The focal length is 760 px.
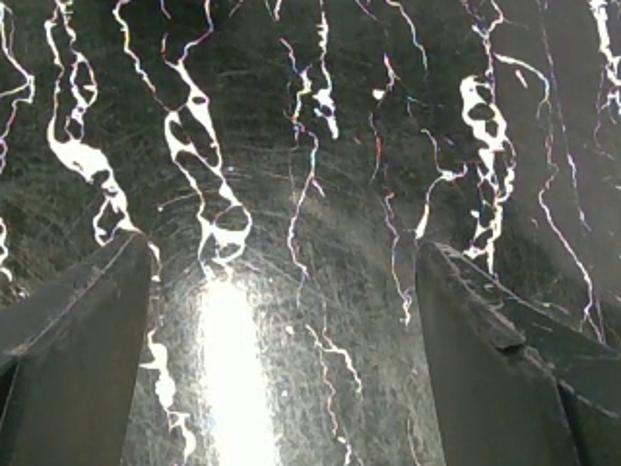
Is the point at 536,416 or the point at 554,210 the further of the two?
the point at 554,210

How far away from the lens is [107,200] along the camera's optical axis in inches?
13.95

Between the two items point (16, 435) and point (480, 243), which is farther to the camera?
point (480, 243)

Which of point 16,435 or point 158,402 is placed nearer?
point 16,435

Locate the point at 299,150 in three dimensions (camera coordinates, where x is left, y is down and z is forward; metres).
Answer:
(0.006, -0.043, 0.386)

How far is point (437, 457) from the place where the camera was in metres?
0.391

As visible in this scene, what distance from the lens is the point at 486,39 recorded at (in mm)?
428

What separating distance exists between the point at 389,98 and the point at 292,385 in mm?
158

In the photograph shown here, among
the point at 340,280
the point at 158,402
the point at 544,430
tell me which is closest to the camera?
the point at 544,430

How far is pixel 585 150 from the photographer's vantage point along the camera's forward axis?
440 millimetres

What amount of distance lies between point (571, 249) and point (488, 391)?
348 millimetres

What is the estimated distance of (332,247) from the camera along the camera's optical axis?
0.386 metres

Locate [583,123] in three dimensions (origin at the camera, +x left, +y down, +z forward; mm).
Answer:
(-160, -65, 442)

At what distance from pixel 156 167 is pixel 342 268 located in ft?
0.347

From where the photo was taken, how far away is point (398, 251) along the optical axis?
0.397 meters

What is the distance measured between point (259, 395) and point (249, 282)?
53mm

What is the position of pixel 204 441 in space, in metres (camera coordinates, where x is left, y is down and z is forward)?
(0.049, 0.095, 0.357)

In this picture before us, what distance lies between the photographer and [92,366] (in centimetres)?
11.0

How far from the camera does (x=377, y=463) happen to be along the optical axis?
381mm

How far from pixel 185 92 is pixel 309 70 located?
0.067m

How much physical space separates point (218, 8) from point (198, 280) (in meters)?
0.139

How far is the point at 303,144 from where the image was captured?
387mm

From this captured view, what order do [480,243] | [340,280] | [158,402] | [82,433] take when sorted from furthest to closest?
[480,243], [340,280], [158,402], [82,433]
